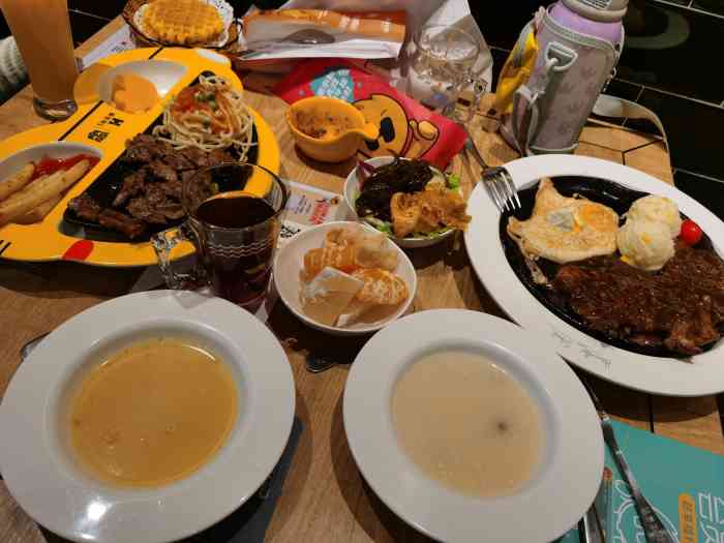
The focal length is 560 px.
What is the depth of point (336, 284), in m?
0.48
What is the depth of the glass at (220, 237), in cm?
46.9
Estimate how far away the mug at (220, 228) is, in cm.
46.9
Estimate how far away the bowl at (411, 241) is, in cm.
57.8
